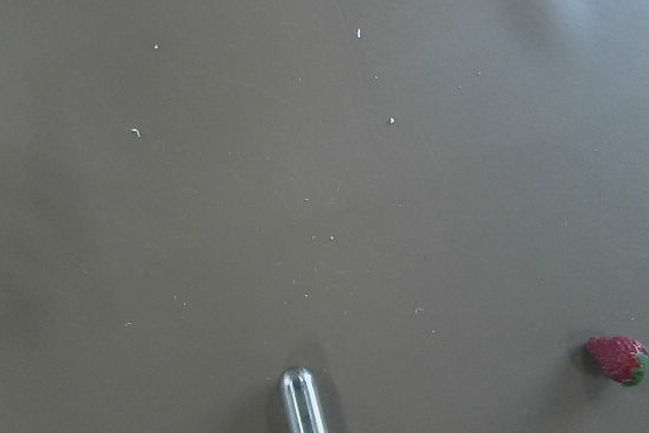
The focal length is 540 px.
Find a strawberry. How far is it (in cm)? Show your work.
Pixel: (616, 358)
Edges: (593, 361), (647, 361)
Span in pixels = 647 - 593 = 54 px
Real span ≈ 3.4 cm
Distance from the camera = focal length × real span / span in pixels = 540 × 3.4 / 54 = 34.0 cm
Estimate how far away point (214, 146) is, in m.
0.37
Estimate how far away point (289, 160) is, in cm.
37.2
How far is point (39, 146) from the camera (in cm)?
34.9
